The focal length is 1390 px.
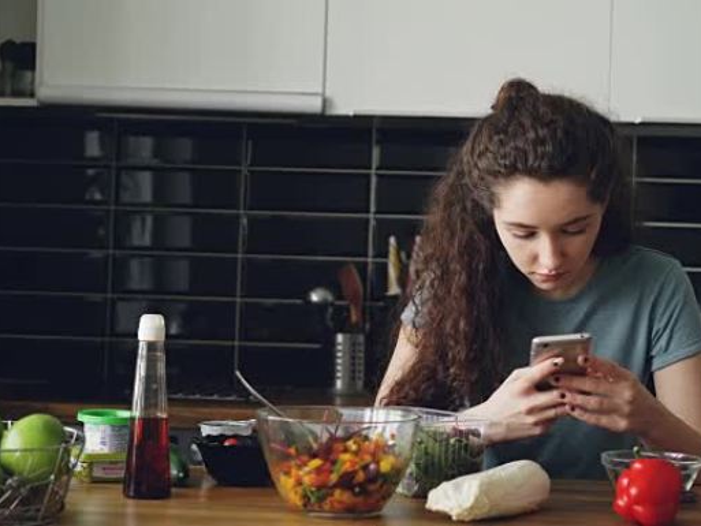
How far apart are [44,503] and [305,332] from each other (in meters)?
1.92

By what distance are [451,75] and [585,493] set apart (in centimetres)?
146

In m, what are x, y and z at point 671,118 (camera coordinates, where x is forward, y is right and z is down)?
(3.02, 0.70, -0.32)

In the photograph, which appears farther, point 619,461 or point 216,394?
point 216,394

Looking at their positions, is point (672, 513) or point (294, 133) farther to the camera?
point (294, 133)

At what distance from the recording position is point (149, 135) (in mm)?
3412

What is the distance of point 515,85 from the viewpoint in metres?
2.08

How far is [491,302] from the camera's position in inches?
85.0

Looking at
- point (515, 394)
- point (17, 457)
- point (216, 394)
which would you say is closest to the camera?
point (17, 457)

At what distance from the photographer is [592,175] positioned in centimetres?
197

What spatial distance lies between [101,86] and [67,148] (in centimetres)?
40

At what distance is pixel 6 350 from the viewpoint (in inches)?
135

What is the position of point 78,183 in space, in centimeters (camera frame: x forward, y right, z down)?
(343, -67, -19)

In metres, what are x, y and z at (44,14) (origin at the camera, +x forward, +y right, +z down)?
(3.09, -0.68, -0.55)

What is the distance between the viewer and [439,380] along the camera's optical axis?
2146 mm

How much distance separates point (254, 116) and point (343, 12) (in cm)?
33

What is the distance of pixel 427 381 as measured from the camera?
7.02ft

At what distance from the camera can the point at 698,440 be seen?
1.98 m

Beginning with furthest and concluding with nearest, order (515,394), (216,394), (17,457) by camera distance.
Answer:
1. (216,394)
2. (515,394)
3. (17,457)

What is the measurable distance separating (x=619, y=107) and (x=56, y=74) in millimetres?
1238

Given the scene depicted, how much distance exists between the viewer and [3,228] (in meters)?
3.44

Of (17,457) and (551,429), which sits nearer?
(17,457)

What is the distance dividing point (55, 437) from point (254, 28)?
1724mm
